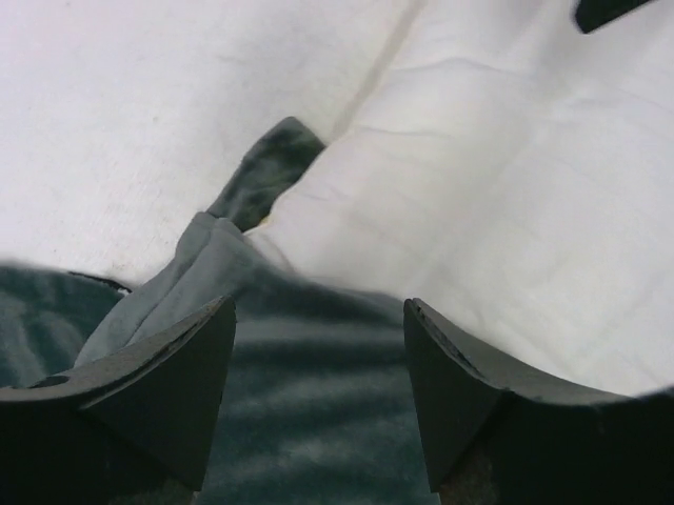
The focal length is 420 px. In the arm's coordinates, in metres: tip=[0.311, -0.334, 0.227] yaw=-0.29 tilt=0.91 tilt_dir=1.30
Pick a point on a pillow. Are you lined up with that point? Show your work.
Pillow: pixel (506, 210)
Going straight down, the gripper lands at: (336, 286)
Gap right in the image ~ 0.122 m
Gap up in the image ~ 0.054 m
Image right, in the arm's axes = (cos(yaw), sin(yaw)) = (cos(-0.29), sin(-0.29)) = (0.958, -0.286)
Image up, in the arm's axes = (-sin(yaw), cos(yaw)) = (0.286, 0.958)
Move = gap right * image right + gap up * image up = 0.122 * (0.958, -0.286) + 0.054 * (0.286, 0.958) = (0.132, 0.017) m
Goal = tip + move = (0.311, -0.334) + (0.132, 0.017) = (0.443, -0.317) m
Length of the move = sqrt(0.132**2 + 0.017**2) = 0.133 m
Lined up (within 0.02 m)? 0.133 >= 0.02, so no
